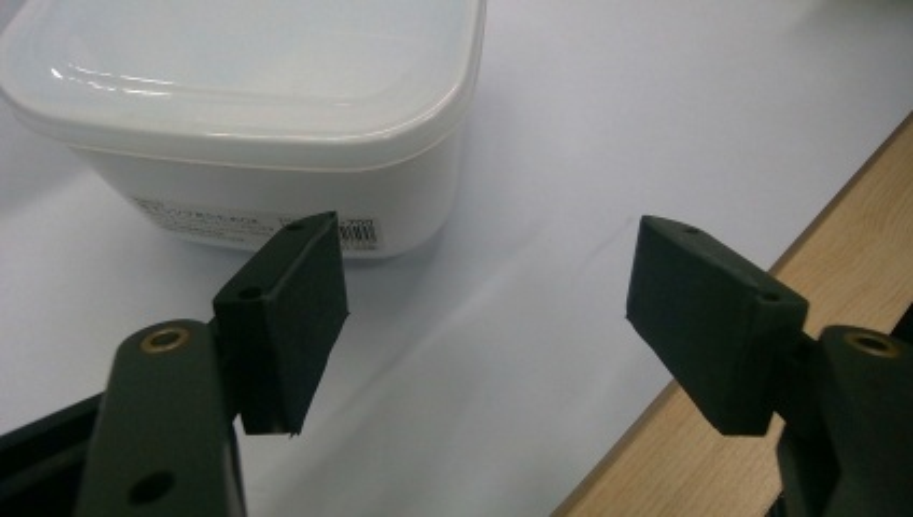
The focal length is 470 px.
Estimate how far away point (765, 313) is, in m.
0.07
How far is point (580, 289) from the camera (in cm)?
15.3
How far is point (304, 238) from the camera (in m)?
0.09
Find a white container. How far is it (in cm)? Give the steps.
Pixel: (257, 113)
Endpoints: (33, 128), (457, 128)
Span in the image = 457 - 33 = 424 px
Real span: about 9.4 cm
Depth = focal length * real span / span in the image = 470 * 9.4 / 424 = 10.4 cm
